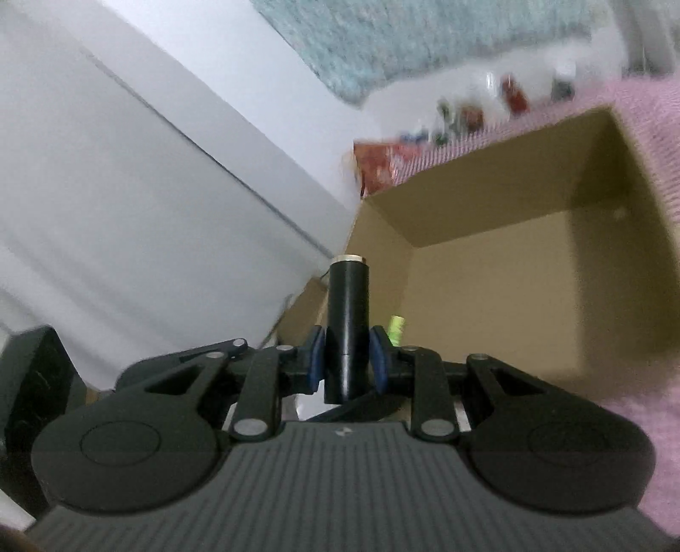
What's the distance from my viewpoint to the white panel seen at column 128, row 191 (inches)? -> Somewhere near 37.9 in.
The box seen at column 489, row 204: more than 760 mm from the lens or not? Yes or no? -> No.
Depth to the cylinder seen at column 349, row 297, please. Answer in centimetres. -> Its depth is about 14.4 cm.
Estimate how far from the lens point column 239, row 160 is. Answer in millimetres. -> The camera is 1126 mm from point column 239, row 160.
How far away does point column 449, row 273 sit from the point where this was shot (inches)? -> Roughly 15.0 in from the viewpoint.
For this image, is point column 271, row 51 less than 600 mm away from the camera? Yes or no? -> No.
